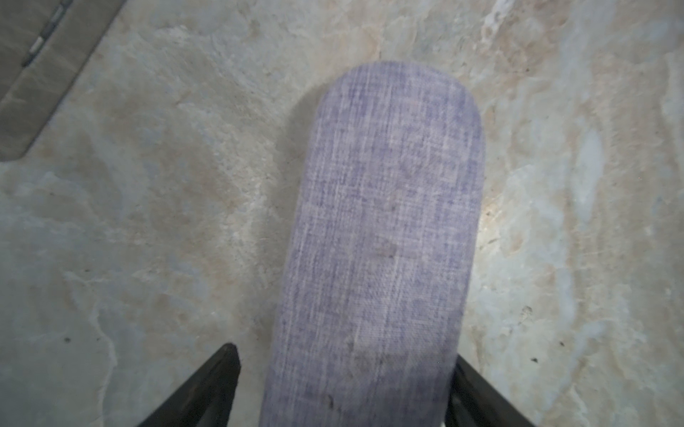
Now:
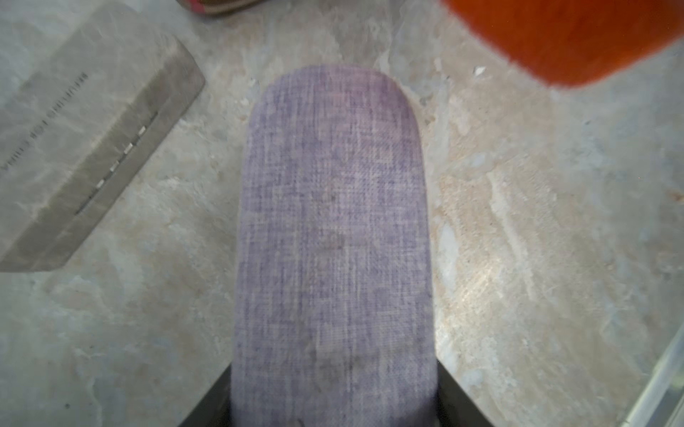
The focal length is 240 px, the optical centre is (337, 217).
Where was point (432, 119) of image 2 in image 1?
out of view
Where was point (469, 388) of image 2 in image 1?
[586, 341]
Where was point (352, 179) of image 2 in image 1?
moved
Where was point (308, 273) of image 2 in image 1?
moved
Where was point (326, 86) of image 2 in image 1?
moved
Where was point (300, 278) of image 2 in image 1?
moved
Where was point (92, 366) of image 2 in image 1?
[92, 294]
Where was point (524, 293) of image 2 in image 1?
[682, 231]
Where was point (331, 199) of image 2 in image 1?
moved
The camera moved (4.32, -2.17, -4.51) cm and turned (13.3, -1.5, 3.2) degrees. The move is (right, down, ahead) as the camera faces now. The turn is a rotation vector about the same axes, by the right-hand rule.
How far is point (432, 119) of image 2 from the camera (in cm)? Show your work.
Same point in image 1: out of view, so can't triangulate
Depth by eye ≈ 16.8 cm
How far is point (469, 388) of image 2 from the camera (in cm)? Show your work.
Same point in image 1: (586, 341)
Lens distortion: small, but non-square pixels can throw off triangulation
Depth by eye ≈ 13.5 cm
